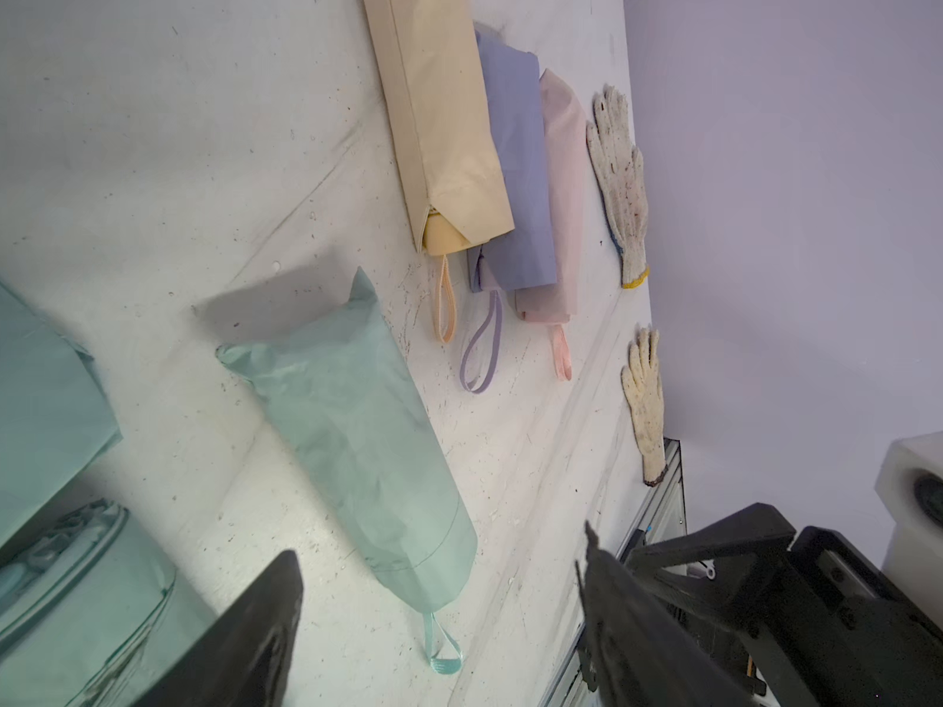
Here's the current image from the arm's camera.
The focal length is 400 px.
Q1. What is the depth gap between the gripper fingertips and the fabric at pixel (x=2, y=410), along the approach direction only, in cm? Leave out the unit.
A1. 3.7

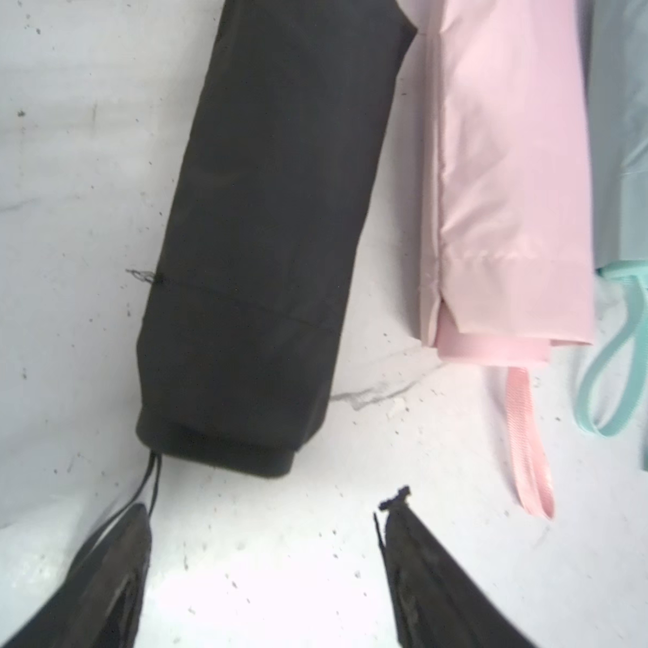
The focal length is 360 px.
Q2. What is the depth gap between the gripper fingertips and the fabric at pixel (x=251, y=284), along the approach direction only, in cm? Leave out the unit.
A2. 4.7

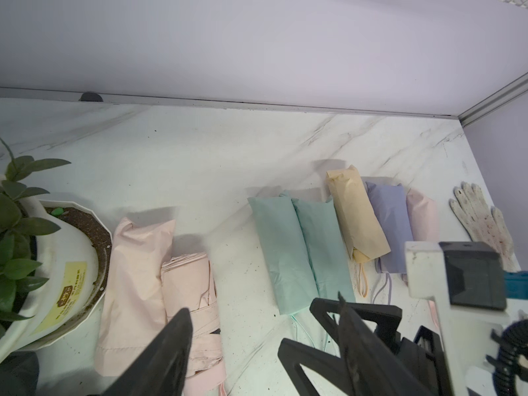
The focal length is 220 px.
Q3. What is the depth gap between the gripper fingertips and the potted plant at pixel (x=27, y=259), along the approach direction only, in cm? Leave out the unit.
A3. 5.0

